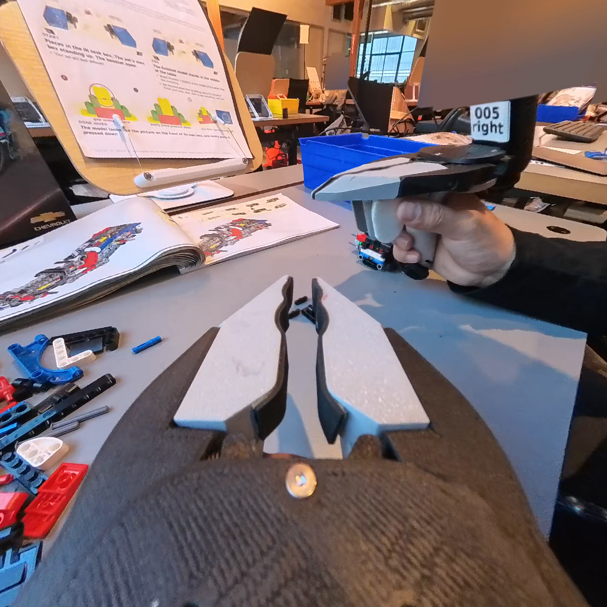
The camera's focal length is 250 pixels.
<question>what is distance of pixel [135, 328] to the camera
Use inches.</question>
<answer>10 in from the camera.</answer>
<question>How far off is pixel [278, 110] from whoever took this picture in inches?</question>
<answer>Maybe 83 in.</answer>
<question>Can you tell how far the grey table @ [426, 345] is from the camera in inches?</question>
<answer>Estimated at 9 in.</answer>
